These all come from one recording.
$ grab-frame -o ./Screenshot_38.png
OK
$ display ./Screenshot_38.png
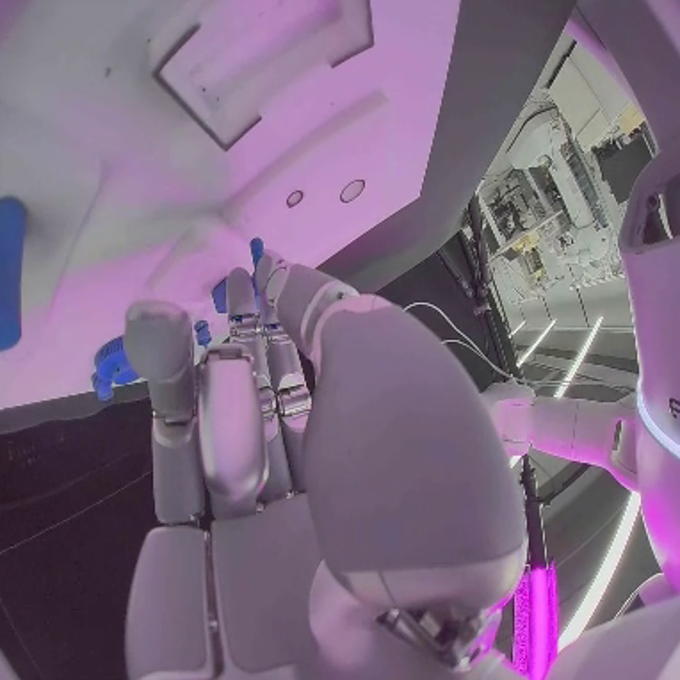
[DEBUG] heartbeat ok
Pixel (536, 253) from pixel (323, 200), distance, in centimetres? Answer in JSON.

{"value_cm": 406.5}

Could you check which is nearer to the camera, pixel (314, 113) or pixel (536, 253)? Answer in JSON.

{"value": "pixel (314, 113)"}

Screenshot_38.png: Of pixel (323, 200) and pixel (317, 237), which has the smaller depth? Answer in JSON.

{"value": "pixel (323, 200)"}

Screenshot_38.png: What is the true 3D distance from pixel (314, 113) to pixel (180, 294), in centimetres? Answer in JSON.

{"value_cm": 14.1}

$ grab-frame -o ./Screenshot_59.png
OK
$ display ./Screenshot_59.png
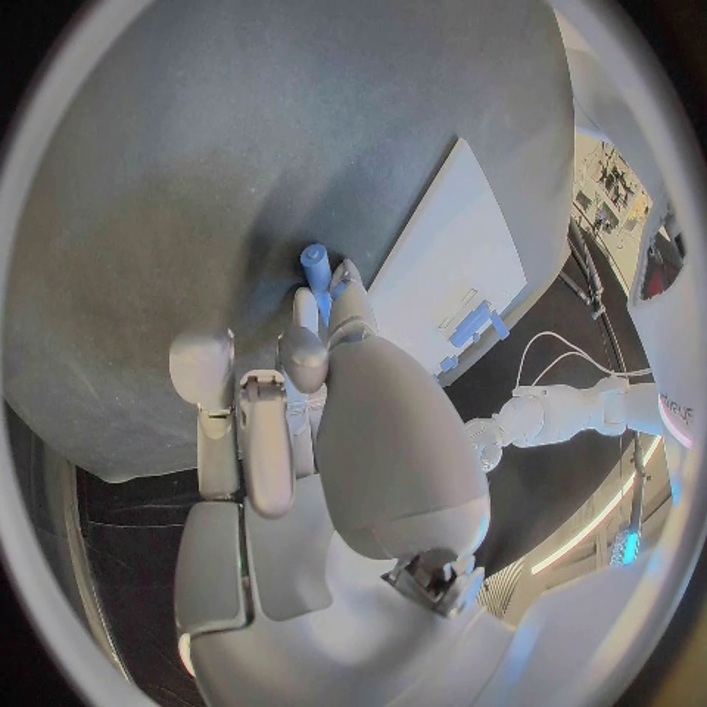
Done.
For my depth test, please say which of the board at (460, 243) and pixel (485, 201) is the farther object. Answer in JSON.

{"value": "board at (460, 243)"}

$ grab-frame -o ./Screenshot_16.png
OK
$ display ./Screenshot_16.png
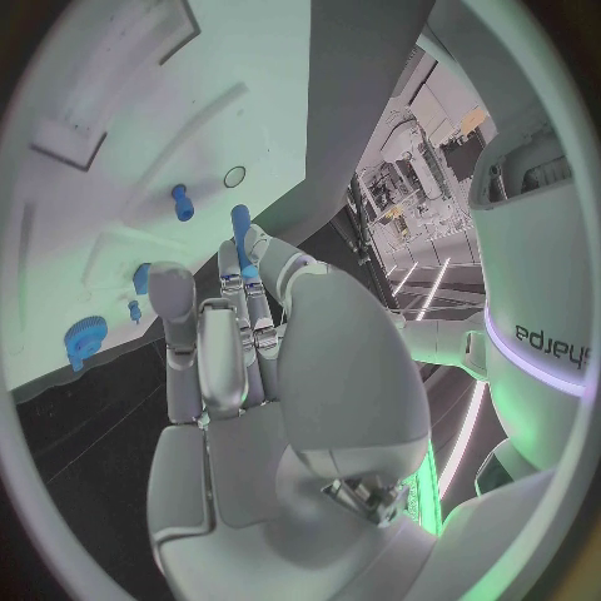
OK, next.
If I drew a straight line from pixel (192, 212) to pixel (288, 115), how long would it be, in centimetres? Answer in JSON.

{"value_cm": 10.4}

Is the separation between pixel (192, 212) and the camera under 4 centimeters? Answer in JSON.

{"value": false}

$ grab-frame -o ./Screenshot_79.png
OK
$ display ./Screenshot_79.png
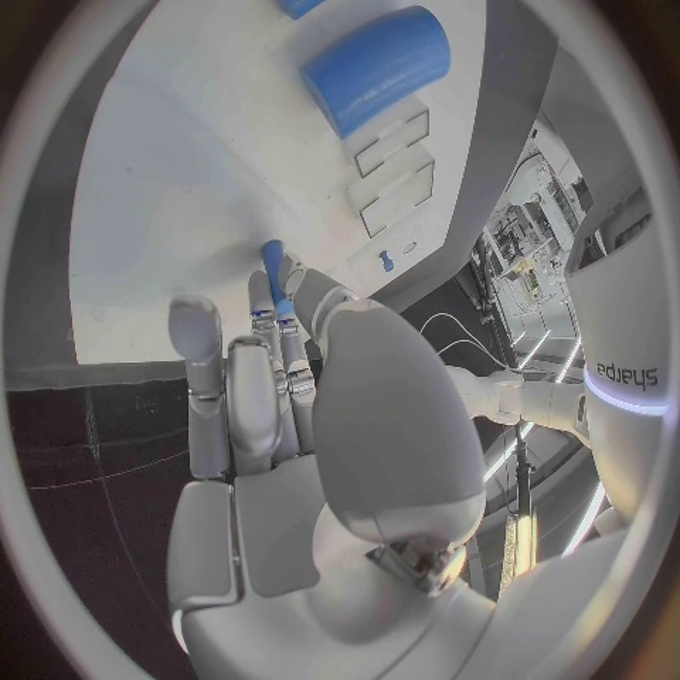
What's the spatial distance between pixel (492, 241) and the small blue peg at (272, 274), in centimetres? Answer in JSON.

{"value_cm": 328.1}

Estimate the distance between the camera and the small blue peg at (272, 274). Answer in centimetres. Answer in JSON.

{"value_cm": 12.6}

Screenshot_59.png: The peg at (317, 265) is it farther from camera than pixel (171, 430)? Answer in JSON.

{"value": false}

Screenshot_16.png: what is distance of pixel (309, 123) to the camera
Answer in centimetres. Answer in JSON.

{"value_cm": 13.6}

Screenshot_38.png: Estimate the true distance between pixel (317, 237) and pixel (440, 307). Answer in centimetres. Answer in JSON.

{"value_cm": 56.7}

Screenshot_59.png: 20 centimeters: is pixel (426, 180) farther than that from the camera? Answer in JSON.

{"value": false}

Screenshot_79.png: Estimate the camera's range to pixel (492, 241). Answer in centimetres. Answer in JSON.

{"value_cm": 209.0}

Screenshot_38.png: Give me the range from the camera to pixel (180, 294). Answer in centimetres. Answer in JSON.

{"value_cm": 16.1}

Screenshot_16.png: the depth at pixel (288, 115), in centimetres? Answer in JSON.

{"value_cm": 11.3}

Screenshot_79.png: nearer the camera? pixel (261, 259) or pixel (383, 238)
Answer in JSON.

{"value": "pixel (261, 259)"}

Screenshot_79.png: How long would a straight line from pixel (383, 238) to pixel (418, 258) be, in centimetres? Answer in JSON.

{"value_cm": 14.9}

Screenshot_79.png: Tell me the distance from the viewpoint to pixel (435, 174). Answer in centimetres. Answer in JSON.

{"value_cm": 14.3}

